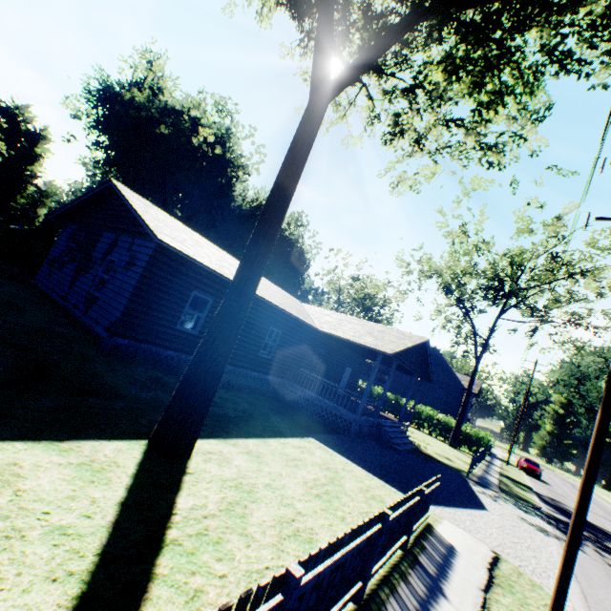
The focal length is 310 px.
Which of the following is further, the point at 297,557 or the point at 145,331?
the point at 145,331

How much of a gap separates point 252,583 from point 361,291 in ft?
202

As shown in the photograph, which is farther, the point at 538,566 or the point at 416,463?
the point at 416,463

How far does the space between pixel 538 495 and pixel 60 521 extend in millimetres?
28860

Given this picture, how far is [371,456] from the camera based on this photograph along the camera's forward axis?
42.5 ft

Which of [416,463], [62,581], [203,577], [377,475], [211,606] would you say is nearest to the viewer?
[62,581]

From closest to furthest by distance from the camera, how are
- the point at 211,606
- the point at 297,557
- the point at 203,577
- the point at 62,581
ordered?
1. the point at 62,581
2. the point at 211,606
3. the point at 203,577
4. the point at 297,557

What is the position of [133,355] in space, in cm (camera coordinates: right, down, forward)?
(-610, 177, 1081)

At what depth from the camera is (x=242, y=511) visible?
17.7 feet

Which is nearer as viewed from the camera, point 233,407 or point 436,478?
point 436,478

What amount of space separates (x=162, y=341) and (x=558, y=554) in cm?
1541

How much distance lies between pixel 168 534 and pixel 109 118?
46186 millimetres

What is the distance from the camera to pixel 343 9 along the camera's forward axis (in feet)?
44.3

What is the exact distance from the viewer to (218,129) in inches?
1682

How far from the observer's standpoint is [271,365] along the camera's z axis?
54.8ft

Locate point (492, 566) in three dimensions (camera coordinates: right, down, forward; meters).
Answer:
(4.29, 6.00, 7.02)

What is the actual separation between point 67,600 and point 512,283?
1290 inches

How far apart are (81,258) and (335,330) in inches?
503

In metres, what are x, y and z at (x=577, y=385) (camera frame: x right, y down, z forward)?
(67.62, 19.85, 76.06)

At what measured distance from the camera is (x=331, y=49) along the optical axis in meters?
8.72

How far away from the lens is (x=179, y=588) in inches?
136

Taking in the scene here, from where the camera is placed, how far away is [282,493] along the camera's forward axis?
21.7 feet

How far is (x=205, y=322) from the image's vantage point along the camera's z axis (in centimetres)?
1276
